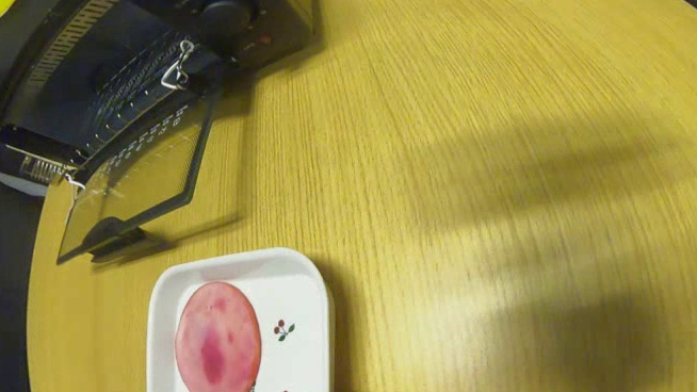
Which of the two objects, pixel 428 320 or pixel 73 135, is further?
pixel 73 135

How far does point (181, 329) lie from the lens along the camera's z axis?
17.8 centimetres

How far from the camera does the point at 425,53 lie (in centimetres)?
19.3

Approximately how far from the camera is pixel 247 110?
0.249m

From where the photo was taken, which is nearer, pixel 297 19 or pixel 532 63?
pixel 532 63

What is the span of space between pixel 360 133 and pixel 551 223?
11.2 centimetres

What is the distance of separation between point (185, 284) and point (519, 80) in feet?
0.777

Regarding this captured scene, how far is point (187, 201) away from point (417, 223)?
120 millimetres

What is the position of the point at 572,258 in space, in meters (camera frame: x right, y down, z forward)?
(0.092, 0.024, 0.117)

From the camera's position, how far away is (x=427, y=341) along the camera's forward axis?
0.130 meters

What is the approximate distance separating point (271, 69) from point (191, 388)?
0.269m

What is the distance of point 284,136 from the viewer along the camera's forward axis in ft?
0.713

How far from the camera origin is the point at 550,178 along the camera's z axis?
0.134 metres

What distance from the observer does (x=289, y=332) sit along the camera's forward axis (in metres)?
0.153

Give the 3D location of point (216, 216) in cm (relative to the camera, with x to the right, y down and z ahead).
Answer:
(-8.8, 1.4, 22.0)

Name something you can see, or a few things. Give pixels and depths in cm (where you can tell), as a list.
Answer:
- wooden table (497,191): 14.3 cm
- toaster oven (156,42)
- white plate (305,297): 15.9 cm
- pink round slice (217,346): 16.2 cm

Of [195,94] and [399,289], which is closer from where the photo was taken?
[399,289]

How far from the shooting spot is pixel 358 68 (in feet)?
0.698
